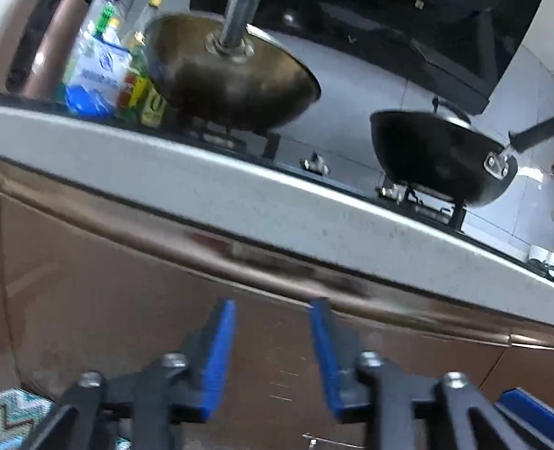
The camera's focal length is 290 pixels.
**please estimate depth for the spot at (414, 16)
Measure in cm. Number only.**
53.0

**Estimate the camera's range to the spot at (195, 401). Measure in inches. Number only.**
2.7

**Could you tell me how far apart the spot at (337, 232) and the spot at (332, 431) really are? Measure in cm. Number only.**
21.9

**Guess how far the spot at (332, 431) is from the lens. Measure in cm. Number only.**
24.2

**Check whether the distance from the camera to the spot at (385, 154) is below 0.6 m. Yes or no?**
yes

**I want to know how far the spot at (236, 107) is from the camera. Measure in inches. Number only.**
16.2

